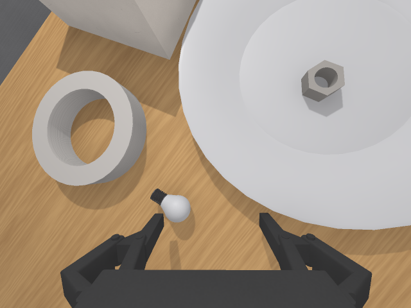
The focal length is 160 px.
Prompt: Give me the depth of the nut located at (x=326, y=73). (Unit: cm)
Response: 13.6 cm

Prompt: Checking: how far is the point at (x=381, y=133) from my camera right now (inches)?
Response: 5.2 in

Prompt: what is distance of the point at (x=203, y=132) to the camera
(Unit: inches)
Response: 5.5 in

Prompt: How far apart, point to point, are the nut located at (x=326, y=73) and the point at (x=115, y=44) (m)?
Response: 0.219 m

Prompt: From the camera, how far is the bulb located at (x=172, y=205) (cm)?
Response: 13.7 cm

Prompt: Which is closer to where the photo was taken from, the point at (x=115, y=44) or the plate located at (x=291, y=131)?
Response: the plate located at (x=291, y=131)

